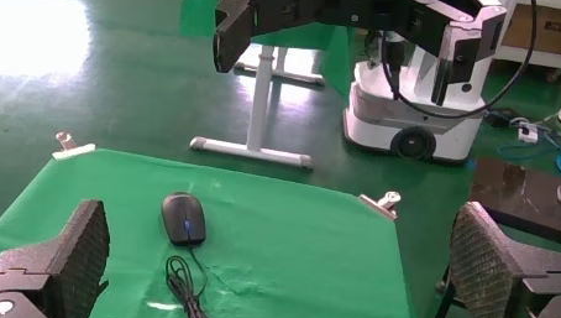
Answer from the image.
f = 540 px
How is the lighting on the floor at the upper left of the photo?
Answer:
Bright, with strong glare
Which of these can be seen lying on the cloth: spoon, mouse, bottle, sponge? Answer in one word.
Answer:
Mouse
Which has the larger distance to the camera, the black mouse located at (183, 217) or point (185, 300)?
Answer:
black mouse located at (183, 217)
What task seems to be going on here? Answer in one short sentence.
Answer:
A robot seems to be getting ready to handle a computer mouse on a table.
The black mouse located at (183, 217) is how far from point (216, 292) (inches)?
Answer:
6.4
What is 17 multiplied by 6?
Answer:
It is 102
